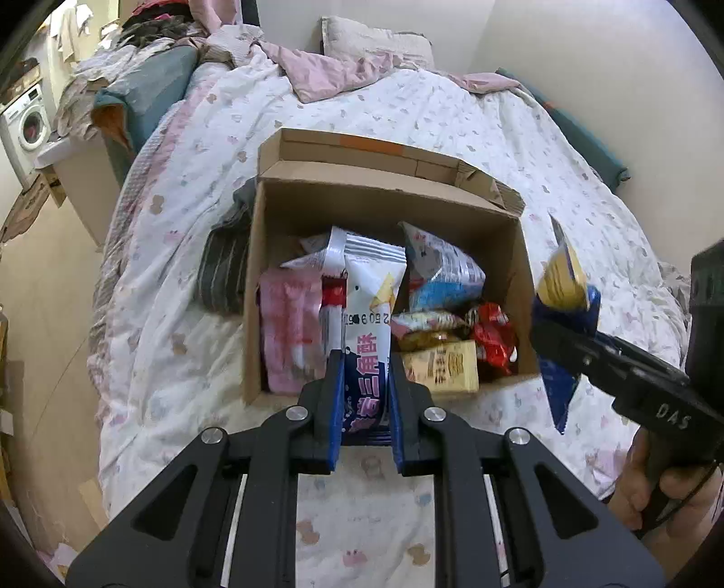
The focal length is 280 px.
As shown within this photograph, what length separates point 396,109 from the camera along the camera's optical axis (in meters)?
0.599

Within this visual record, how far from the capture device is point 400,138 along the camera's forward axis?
0.532 m

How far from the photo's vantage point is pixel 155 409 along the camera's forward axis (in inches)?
8.27

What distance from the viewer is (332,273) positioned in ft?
0.761

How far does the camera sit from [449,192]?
290mm

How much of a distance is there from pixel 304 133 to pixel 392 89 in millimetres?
514

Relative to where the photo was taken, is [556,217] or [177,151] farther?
[556,217]

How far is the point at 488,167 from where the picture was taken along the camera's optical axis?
0.550 m

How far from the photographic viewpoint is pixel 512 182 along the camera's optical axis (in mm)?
537

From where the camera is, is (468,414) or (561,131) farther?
(561,131)

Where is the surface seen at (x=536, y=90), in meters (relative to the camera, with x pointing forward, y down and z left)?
(0.892, -0.971, -0.837)

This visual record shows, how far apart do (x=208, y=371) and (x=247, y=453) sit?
0.760 feet

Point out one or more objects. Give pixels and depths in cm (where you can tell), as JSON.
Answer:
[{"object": "dark striped cloth", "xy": [224, 267], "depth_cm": 27.1}, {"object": "washing machine", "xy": [27, 127]}, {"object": "pink packet", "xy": [290, 330], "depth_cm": 22.4}, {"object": "cardboard box", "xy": [521, 253], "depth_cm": 27.5}, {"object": "red packet", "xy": [493, 335], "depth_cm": 26.1}, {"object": "narrow white snack packet", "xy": [369, 317], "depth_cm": 11.6}]

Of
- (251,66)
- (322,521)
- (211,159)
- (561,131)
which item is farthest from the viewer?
(561,131)

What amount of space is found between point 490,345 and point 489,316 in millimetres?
29

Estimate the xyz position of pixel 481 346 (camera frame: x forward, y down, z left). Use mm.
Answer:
(255, 55, -117)

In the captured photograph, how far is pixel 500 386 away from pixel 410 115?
2.117 feet

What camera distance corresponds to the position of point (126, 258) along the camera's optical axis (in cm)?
25.5
